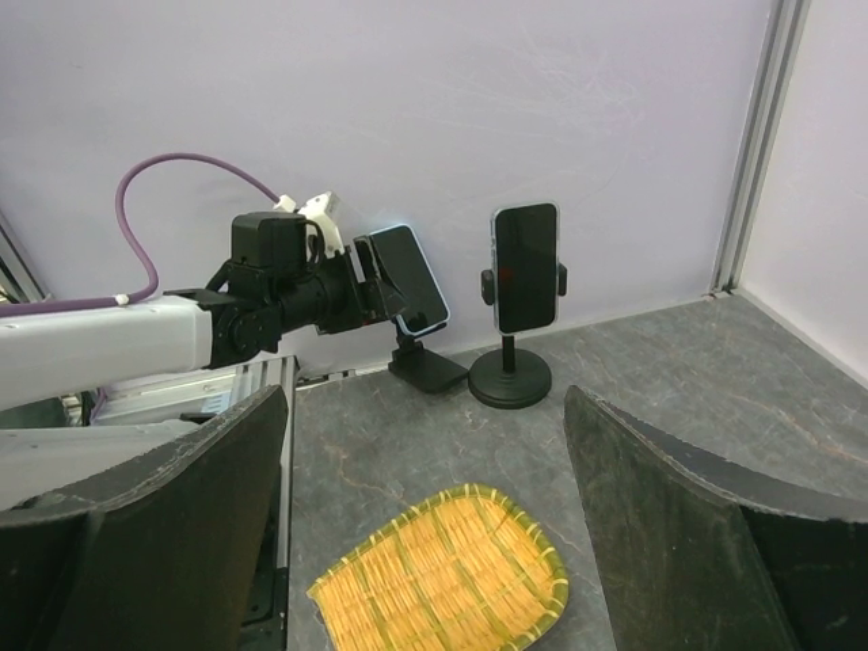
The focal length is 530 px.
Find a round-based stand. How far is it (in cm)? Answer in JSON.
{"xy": [498, 387], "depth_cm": 69.5}
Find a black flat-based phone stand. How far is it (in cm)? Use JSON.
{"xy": [421, 366], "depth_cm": 74.4}
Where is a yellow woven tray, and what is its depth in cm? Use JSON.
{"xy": [463, 575], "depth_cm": 49.8}
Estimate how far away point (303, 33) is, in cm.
59.6
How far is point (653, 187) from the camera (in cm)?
78.7
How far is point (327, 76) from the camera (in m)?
0.626
